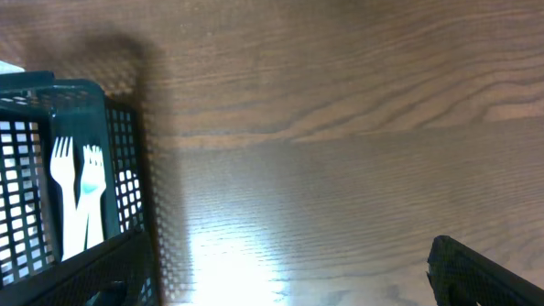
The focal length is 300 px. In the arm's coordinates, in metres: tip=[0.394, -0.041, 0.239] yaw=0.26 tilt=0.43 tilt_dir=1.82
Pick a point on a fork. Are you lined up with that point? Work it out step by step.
Fork: pixel (61, 158)
Spot straight below the gripper: (286, 175)
Gap right in the picture ≈ -0.257 m
Gap up in the picture ≈ 0.019 m
Picture right, in the arm's axes = (cos(yaw), sin(yaw)) = (cos(0.26), sin(0.26)) = (0.966, 0.257)
Picture up, in the arm's axes = (-sin(yaw), cos(yaw)) = (-0.257, 0.966)
Move = gap right × picture right + gap up × picture up = -0.257 × (0.966, 0.257) + 0.019 × (-0.257, 0.966) = (-0.253, -0.048) m
Goal = tip + move = (0.394, -0.041) + (-0.253, -0.048) = (0.141, -0.089) m
Distance to move = √((-0.253)² + (-0.048)²) = 0.258 m
Lined up (within 0.02 m)? 0.258 ≥ 0.02, so no
